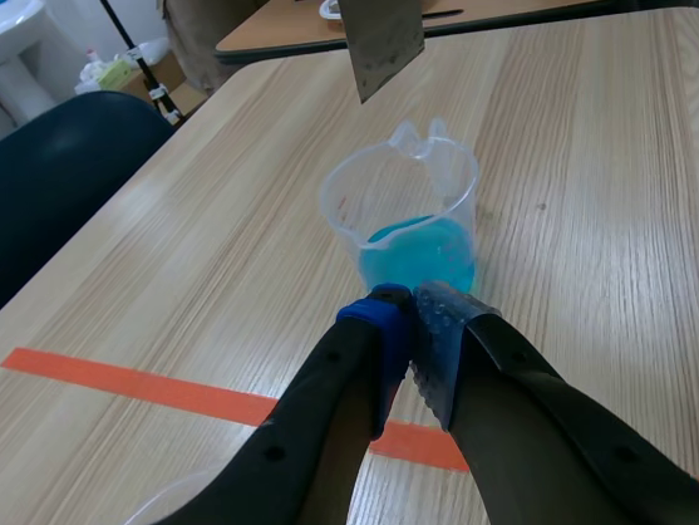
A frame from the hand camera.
Input: What distance separates pixel [328, 515] from the camera (inches)?
Output: 2.7 inches
Input: What distance separates pixel [59, 32] from the camera (inches)?
Output: 83.7 inches
Input: What distance separates pixel [641, 356] from the camera (inches)?
Output: 10.1 inches
Input: What distance separates pixel [162, 38] from the camera (inches)?
Output: 85.6 inches
Input: What distance separates pixel [683, 217] from the camera (inches)?
Output: 12.4 inches
